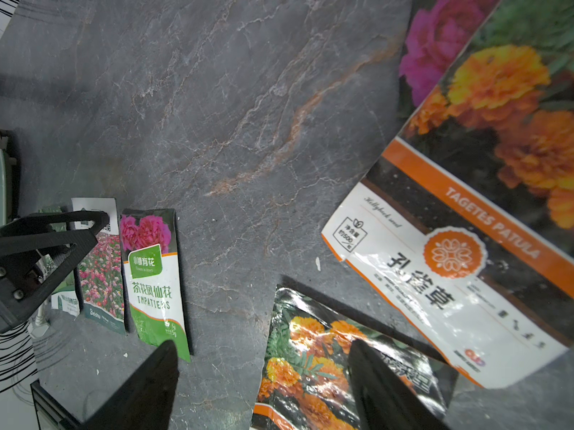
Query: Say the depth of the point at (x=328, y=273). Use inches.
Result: 6.5 in
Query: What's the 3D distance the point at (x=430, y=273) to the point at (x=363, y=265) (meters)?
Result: 0.033 m
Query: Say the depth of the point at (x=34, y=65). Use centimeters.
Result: 34.3 cm
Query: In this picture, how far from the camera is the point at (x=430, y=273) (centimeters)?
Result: 13.2 cm
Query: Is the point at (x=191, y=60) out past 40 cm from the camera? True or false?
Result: false
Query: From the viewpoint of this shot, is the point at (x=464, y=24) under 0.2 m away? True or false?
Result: true
